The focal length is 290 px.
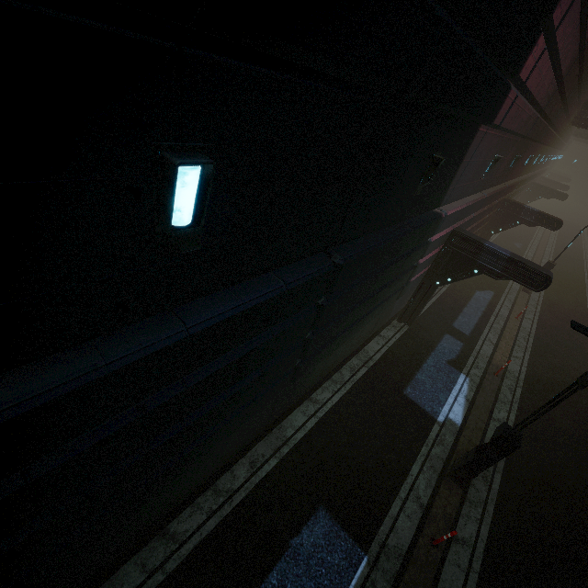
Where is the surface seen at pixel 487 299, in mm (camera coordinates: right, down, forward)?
(12108, 316, 18406)

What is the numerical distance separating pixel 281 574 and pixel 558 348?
17705 millimetres

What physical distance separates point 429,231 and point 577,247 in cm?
3917

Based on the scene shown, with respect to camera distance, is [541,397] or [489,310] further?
[489,310]

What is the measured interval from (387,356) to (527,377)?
22.8ft

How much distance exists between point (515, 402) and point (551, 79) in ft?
37.4

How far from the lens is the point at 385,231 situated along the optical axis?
6469 mm

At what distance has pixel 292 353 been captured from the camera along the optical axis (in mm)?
5758

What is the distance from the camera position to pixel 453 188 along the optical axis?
8734 mm

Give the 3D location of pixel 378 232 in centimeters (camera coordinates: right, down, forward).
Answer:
(183, -132, 633)

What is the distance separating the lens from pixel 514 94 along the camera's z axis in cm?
688

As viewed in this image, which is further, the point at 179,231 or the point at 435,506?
the point at 435,506

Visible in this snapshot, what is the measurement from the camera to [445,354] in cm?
1316

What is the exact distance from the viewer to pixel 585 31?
28.9ft

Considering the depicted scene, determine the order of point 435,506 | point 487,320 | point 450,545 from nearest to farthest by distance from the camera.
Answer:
point 450,545 < point 435,506 < point 487,320

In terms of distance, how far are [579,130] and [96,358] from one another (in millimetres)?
54818

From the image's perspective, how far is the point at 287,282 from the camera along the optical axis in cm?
409

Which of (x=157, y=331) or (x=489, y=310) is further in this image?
(x=489, y=310)

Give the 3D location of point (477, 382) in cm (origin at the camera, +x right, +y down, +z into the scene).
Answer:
(764, 370, 1226)

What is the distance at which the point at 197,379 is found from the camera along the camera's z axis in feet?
12.1

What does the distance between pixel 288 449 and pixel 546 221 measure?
834 inches

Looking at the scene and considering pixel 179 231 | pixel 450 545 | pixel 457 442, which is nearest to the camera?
pixel 179 231

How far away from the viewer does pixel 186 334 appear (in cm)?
302
